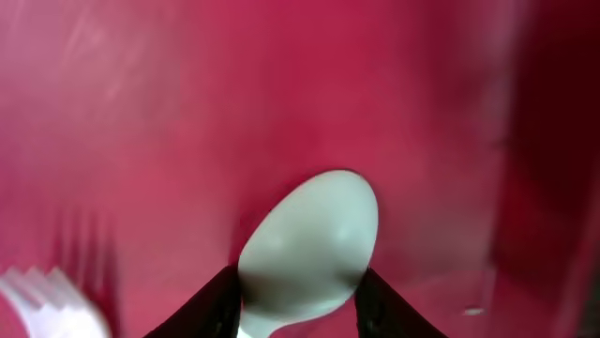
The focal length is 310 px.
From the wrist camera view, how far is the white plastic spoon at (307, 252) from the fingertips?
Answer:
0.6 inches
